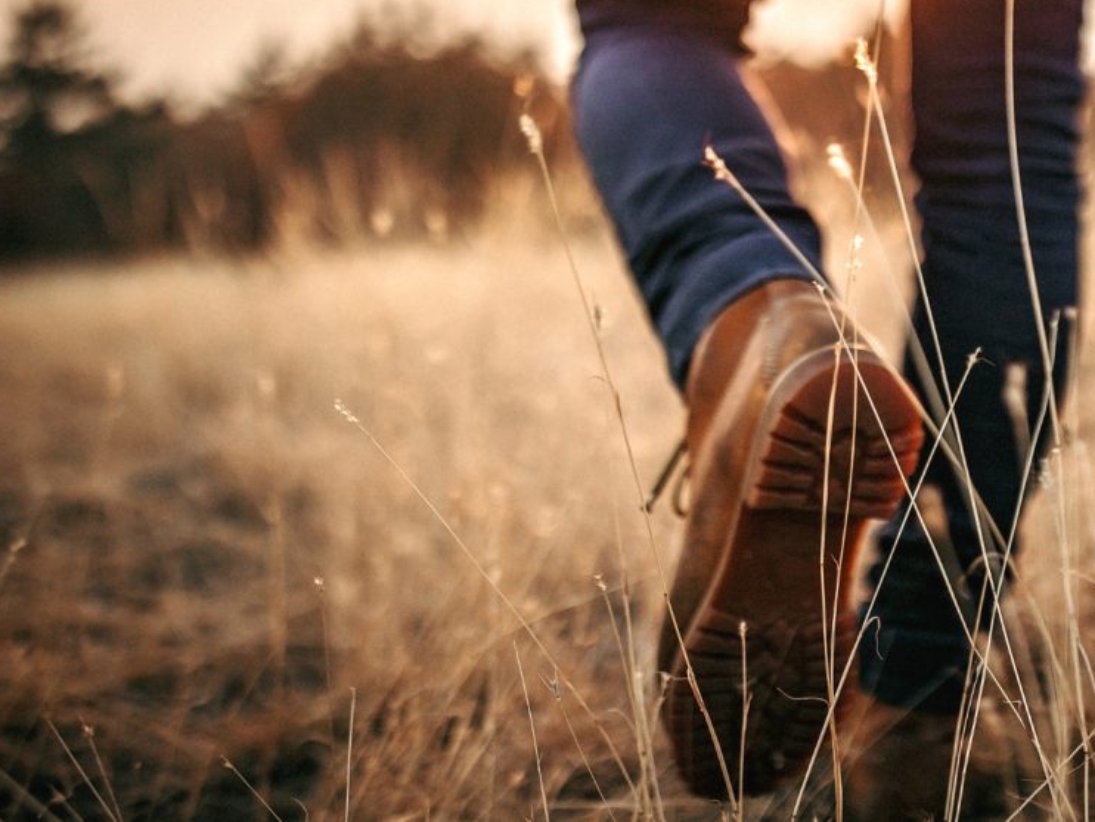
Need depth of the brown leather boot seen at (774, 527) from the camera.
56.9 cm
